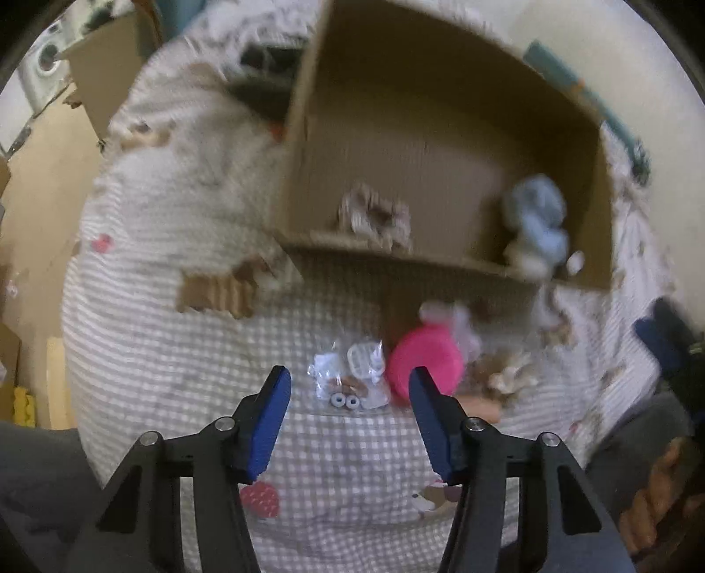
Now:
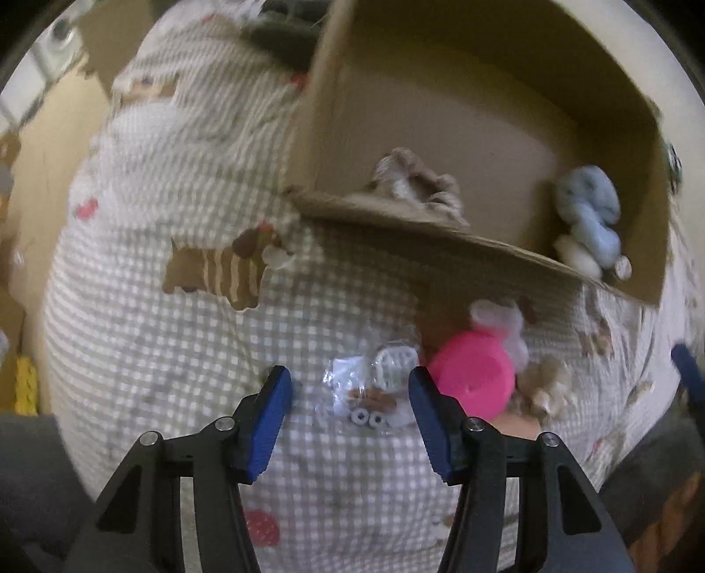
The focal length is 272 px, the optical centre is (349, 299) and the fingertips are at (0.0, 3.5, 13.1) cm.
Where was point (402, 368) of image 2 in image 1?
[369, 360]
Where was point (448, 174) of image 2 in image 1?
[401, 203]
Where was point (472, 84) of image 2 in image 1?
[422, 119]
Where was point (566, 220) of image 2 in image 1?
[512, 229]
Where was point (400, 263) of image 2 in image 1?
[364, 279]
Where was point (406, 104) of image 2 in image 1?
[364, 146]
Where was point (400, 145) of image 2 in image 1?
[360, 181]
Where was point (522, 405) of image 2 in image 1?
[483, 390]
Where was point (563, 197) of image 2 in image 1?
[508, 208]
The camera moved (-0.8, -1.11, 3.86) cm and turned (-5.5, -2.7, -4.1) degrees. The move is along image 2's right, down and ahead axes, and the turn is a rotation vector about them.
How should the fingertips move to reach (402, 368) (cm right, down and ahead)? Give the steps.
Same point in image 1: (369, 360)
Lens distortion: small
Corrected for the turn = (369, 360) rotated by (5.5, 2.7, 4.1) degrees = (378, 335)
Disparity in y = 335 - 368 = -33 px
Pixels from centre = 335 - 299 = 36 px
Depth = (focal length × move down - pixels from centre × move ahead) / disparity = (272 × (-1.11) - 36 × 3.86) / (-33) = (-301.92 - 138.96) / (-33) = -440.88 / (-33) = 13.4 cm
Right of the camera = (x - centre x) × depth / focal length = (402 - 349) × 13.4 / 272 = 2.6 cm
Down from the camera = (y - centre y) × depth / focal length = (368 - 299) × 13.4 / 272 = 3.4 cm
From the fingertips = (right, down, depth) - fingertips = (2.6, 3.4, 13.4) - (0.0, 3.5, 13.1) = (2.6, -0.1, 0.3) cm
Between the fingers? maybe
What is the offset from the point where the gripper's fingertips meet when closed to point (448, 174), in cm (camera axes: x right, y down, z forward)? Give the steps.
Same point in image 1: (401, 203)
Lens distortion: too large to triangulate
Depth ≈ 15.9 cm
Right of the camera ≈ 6.6 cm
Down from the camera ≈ -8.3 cm
From the fingertips = (right, down, depth) - fingertips = (6.6, -8.3, 15.9) - (0.0, 3.5, 13.1) = (6.6, -11.8, 2.8) cm
Between the fingers? no
